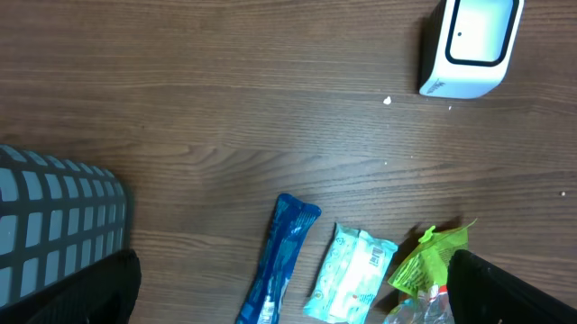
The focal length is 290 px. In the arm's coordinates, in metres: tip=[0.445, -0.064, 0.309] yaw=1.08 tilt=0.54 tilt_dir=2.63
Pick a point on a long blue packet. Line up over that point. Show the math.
Long blue packet: pixel (297, 214)
Going straight down, the gripper lands at: (285, 207)
Offset right in the image ~ 0.015 m
Offset up in the image ~ -0.008 m
Image right, in the arm's axes = (cos(yaw), sin(yaw)) = (cos(1.08), sin(1.08)) = (0.471, 0.882)
Image up, in the arm's axes = (-sin(yaw), cos(yaw)) = (-0.882, 0.471)
Move = offset right * image right + offset up * image up = 0.015 * (0.471, 0.882) + (-0.008) * (-0.882, 0.471) = (0.014, 0.009) m
Target = tip + move = (0.445, -0.064) + (0.014, 0.009) = (0.459, -0.055) m
Length of the move = sqrt(0.014**2 + 0.009**2) = 0.017 m
Lined up before the move (within 0.02 m)? 0.017 < 0.02, so yes
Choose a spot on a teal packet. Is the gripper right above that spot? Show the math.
Teal packet: pixel (359, 256)
Going straight down, the gripper lands at: (285, 207)
Offset right in the image ~ 0.094 m
Offset up in the image ~ -0.060 m
Image right, in the arm's axes = (cos(yaw), sin(yaw)) = (cos(1.08), sin(1.08)) = (0.471, 0.882)
Image up, in the arm's axes = (-sin(yaw), cos(yaw)) = (-0.882, 0.471)
Move = offset right * image right + offset up * image up = 0.094 * (0.471, 0.882) + (-0.060) * (-0.882, 0.471) = (0.097, 0.055) m
Target = tip + move = (0.445, -0.064) + (0.097, 0.055) = (0.542, -0.009) m
Length of the move = sqrt(0.097**2 + 0.055**2) = 0.112 m
Lined up (within 0.02 m)? 0.112 >= 0.02, so no
